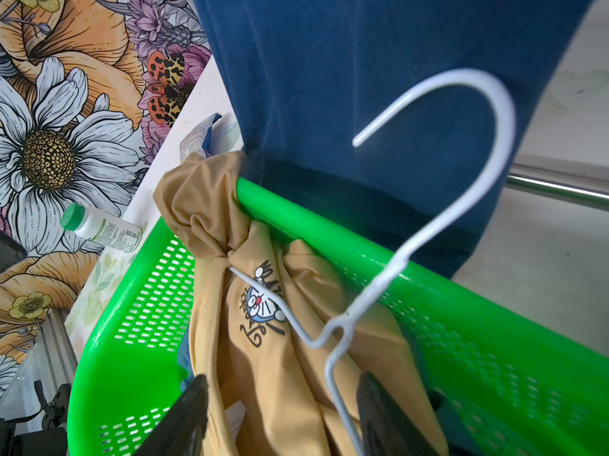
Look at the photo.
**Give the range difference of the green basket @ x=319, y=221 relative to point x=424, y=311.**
1.2 in.

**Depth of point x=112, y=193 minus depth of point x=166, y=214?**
11.9 in.

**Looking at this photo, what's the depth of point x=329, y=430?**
5.1 in.

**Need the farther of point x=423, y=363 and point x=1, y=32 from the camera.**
Point x=1, y=32.

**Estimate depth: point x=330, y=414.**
5.2 in.

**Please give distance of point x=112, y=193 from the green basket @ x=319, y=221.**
23.0 in.

